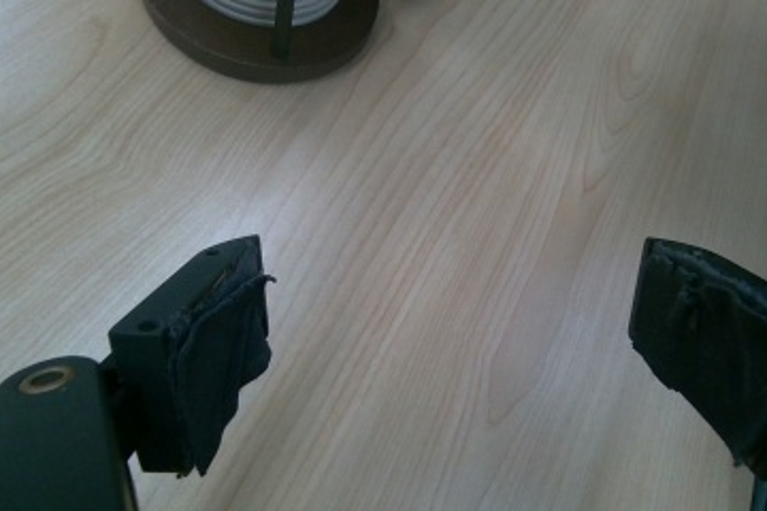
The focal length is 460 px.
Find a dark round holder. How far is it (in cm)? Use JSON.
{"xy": [282, 54], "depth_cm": 19.6}
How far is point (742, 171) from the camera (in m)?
0.280
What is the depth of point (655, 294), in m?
0.077
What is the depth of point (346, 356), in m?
0.175
